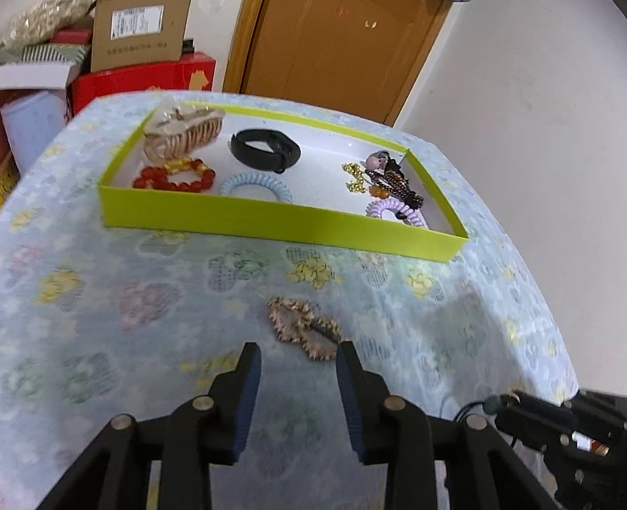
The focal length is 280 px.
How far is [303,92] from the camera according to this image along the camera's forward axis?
3.139 feet

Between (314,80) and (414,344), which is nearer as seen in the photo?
(414,344)

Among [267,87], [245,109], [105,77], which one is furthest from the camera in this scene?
[267,87]

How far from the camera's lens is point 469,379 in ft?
0.522

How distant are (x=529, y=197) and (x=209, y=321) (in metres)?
1.249

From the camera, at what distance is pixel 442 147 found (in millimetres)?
1220

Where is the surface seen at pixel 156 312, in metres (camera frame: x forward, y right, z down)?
(0.125, -0.081, 0.029)

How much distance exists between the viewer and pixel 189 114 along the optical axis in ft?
0.681

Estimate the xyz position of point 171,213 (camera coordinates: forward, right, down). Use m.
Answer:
(0.151, -0.085, -0.026)

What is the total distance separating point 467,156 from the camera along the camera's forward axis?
3.649 feet

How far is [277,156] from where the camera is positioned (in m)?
0.222

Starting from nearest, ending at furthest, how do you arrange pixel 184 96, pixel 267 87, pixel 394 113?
pixel 184 96
pixel 267 87
pixel 394 113

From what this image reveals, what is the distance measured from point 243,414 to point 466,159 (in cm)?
137.9

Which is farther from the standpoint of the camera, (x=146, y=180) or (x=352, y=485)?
(x=146, y=180)

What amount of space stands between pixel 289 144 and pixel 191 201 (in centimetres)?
12.8

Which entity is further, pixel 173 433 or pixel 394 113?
pixel 394 113

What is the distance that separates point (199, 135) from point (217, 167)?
3.6 centimetres

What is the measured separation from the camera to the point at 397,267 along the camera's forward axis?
207 millimetres

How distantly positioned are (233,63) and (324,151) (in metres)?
0.749

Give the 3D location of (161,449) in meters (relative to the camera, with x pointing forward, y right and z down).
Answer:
(0.057, -0.043, 0.055)

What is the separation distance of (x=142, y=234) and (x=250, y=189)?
0.293 feet

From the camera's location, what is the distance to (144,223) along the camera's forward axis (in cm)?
15.2

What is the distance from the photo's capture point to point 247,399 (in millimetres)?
82
